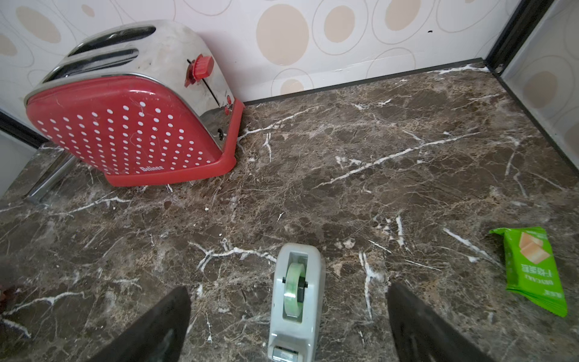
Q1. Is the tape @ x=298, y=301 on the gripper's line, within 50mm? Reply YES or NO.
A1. NO.

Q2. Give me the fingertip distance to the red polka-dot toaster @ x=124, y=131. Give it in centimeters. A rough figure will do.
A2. About 32cm.

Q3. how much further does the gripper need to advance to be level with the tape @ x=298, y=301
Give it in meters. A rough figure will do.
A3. About 0.08m.

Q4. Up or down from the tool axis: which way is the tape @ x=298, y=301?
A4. Down.

